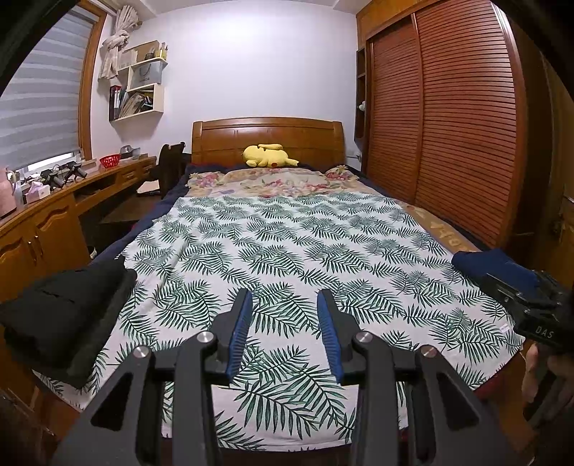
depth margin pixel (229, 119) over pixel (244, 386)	154.4 centimeters
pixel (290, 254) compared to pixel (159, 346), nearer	Pixel (159, 346)
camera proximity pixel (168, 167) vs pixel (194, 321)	Pixel (194, 321)
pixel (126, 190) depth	139.1 centimeters
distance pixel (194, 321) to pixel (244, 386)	18.7 centimeters
